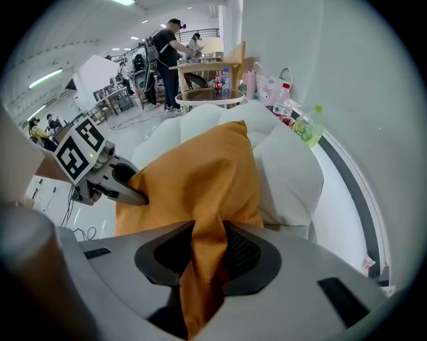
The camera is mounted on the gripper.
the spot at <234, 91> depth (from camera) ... 78.7 cm
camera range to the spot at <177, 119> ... 50.4 cm
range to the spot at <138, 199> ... 16.8 cm
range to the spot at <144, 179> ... 17.3 cm
